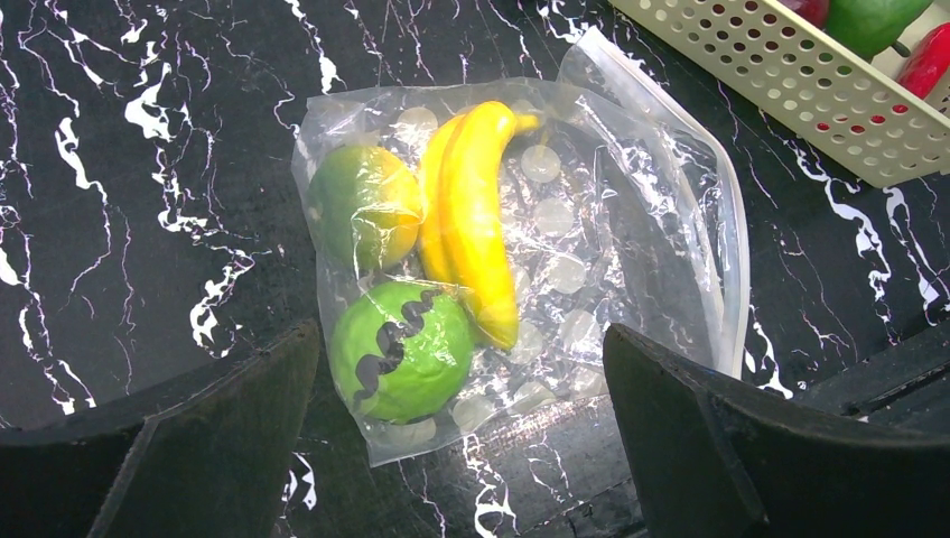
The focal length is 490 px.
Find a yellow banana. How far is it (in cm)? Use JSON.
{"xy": [469, 212], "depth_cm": 27.3}
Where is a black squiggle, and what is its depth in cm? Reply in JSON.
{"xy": [374, 364], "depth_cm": 24.5}
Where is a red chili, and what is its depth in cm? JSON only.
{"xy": [928, 62], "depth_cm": 37.5}
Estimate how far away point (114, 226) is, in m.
0.315
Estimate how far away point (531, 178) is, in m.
0.352
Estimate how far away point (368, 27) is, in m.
0.359
